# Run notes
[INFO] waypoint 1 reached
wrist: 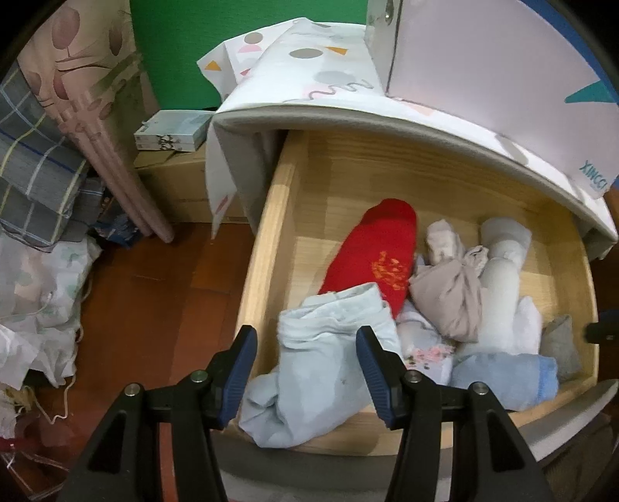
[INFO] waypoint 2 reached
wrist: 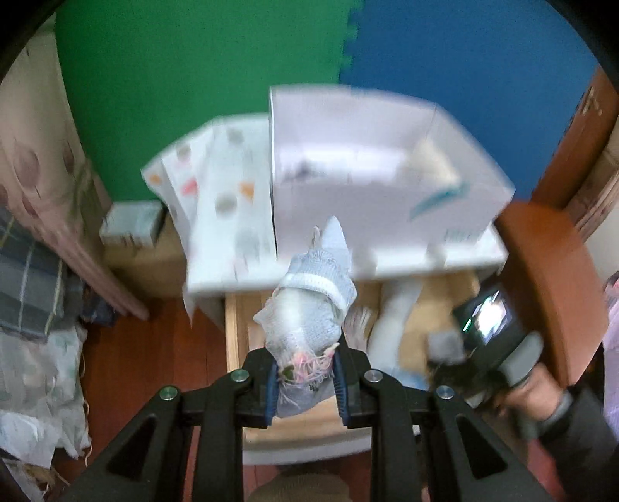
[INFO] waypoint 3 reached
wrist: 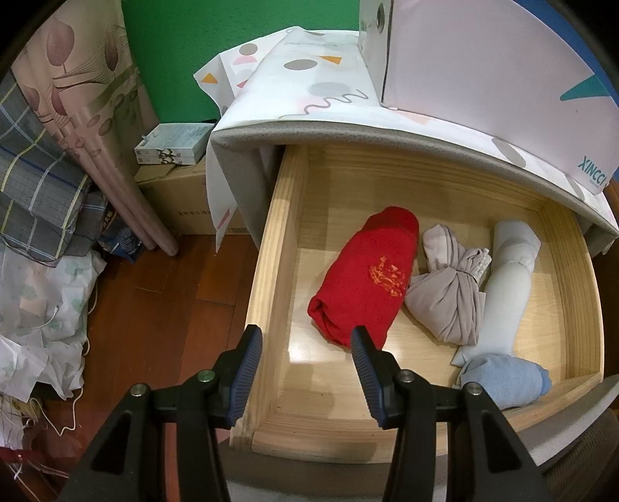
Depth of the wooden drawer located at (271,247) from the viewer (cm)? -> 15.0 cm
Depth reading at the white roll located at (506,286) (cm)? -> 14.9 cm
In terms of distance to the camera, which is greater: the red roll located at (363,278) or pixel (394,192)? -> pixel (394,192)
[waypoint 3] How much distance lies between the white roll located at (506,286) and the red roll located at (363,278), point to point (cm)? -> 13.3 cm
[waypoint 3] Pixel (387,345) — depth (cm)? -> 18.6 cm
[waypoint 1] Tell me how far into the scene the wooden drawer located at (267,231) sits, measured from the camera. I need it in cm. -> 15.3 cm
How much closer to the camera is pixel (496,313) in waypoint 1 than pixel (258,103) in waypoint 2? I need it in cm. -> 25.7 cm
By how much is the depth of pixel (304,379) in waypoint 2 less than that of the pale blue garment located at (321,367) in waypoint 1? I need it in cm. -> 2.2 cm
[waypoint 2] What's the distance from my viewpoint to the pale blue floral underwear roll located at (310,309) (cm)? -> 9.7 cm
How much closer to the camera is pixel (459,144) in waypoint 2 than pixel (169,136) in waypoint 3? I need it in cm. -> 14.5 cm
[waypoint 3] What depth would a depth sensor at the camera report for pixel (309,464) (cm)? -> 9.3 cm
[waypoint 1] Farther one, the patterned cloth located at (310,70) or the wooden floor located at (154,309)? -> the wooden floor
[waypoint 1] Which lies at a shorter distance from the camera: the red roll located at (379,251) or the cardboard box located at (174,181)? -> the red roll
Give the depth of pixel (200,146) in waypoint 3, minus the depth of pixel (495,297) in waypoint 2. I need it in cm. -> 21.6 cm
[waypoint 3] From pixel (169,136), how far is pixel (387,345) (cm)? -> 57.8 cm
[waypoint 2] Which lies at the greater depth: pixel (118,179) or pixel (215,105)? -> pixel (118,179)
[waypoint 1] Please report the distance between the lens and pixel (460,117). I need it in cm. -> 11.4 cm
